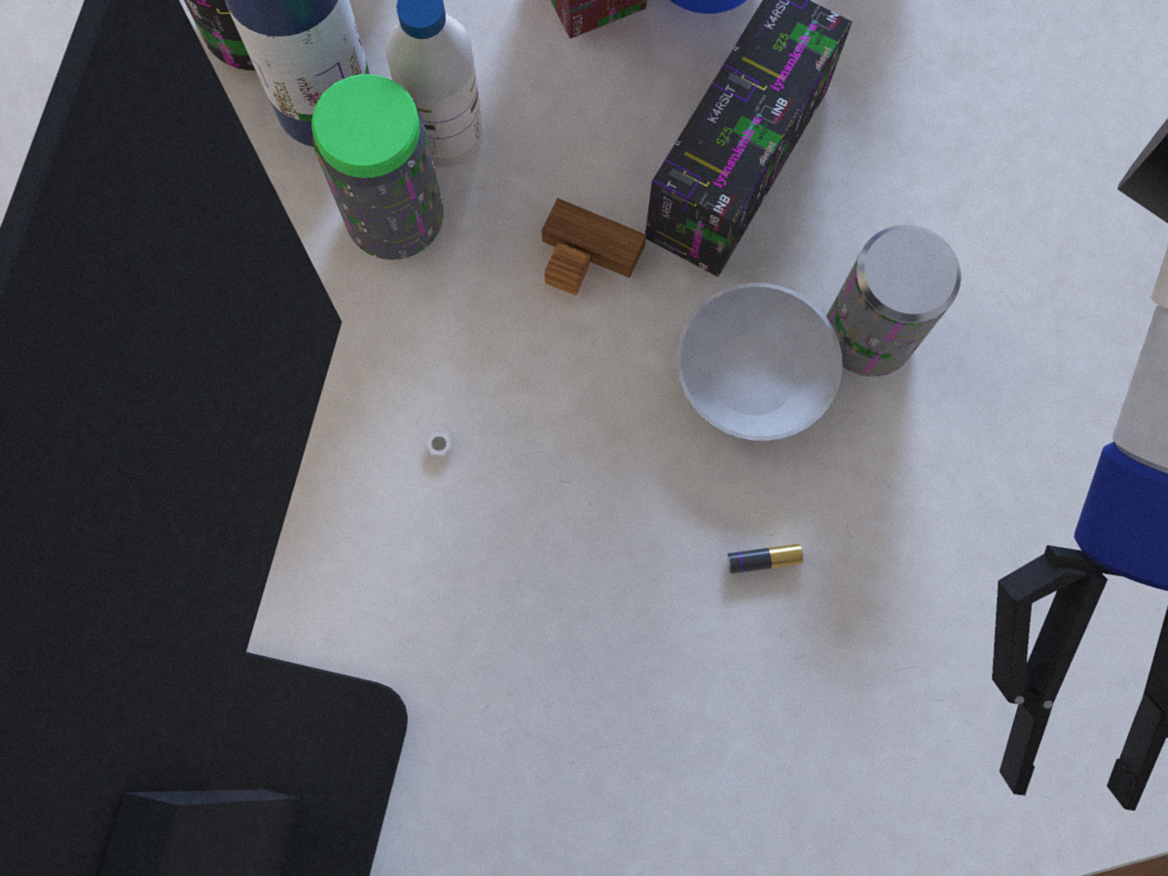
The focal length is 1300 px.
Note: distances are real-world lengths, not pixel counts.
the spot at column 352, row 678 to the spot at column 340, row 494 straight line = 5.0 inches
distance camera to the block located at column 594, row 237 = 36.7 inches
depth offset the spot at column 501, row 82 relative to the jar located at column 379, row 165 = 6.9 inches
d(the battery located at column 765, row 558, the box located at column 744, row 130) = 11.3 inches
the box located at column 744, row 130 depth value = 34.3 inches
distance camera to the battery located at column 765, row 558 = 34.7 inches
